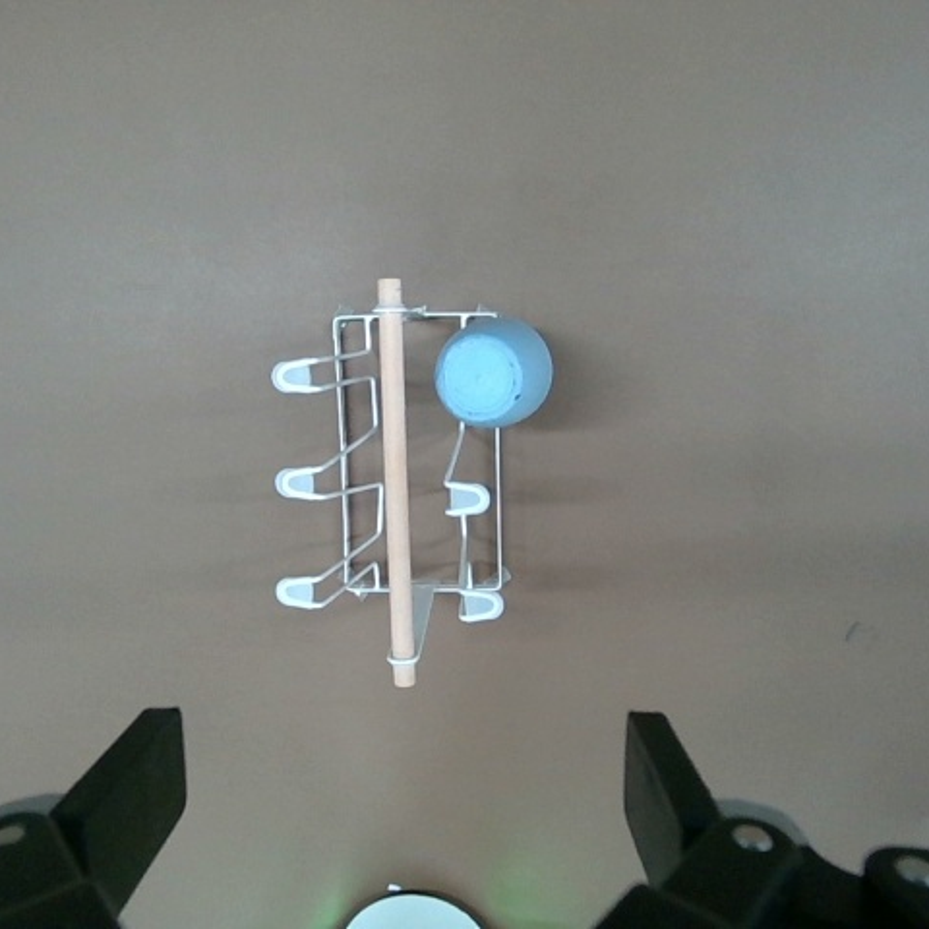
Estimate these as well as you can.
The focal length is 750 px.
In the end effector frame, what up/down move lines me up with the cup at column 494, row 374 (cm)? Answer in JSON. Positive means up.
Answer: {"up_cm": 9.5}
Q: lateral offset of the cup at column 494, row 374 from the end effector's fingertips. Report lengths in cm. Answer in JSON. Count right as positive.
Answer: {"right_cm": 3.6}
what's the forward distance to the cup at column 494, row 374 from the fingertips along the gripper's axis
Report lengths in cm. Answer in JSON.
Answer: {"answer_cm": 29.4}
